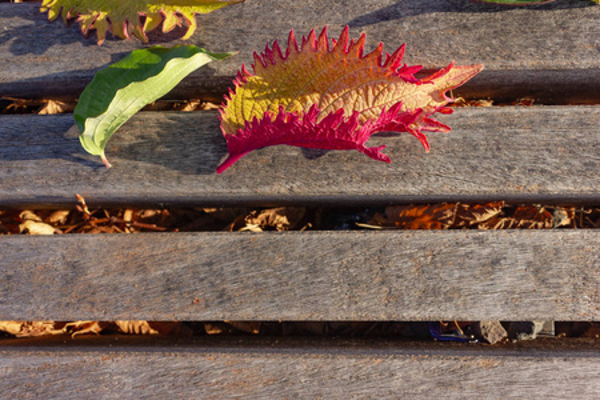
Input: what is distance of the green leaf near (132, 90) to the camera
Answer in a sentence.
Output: Its depth is about 225 mm.
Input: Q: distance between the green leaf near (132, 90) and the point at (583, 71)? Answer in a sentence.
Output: My estimate is 220 mm.
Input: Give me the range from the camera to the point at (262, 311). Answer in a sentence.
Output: The depth is 245 mm.
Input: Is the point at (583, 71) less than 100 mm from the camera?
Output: No
